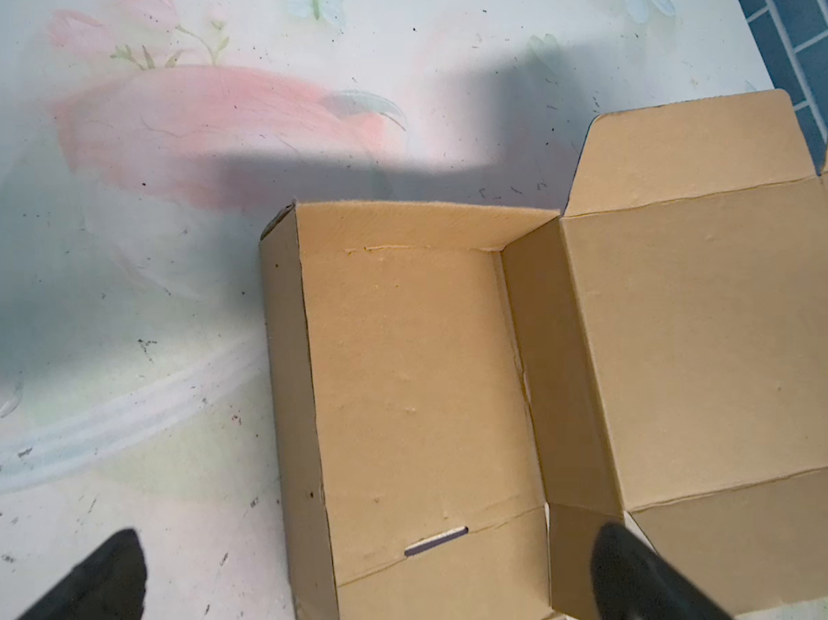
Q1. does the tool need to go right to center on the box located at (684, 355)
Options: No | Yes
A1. Yes

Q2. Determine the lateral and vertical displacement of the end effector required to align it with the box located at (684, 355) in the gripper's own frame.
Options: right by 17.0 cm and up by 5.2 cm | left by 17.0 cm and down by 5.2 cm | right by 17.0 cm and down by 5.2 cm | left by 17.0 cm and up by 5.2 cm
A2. right by 17.0 cm and down by 5.2 cm

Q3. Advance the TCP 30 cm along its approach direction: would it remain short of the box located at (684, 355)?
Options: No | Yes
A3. No

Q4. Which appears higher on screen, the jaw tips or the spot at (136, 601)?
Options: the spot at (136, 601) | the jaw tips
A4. the jaw tips

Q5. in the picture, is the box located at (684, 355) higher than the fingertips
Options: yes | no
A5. yes

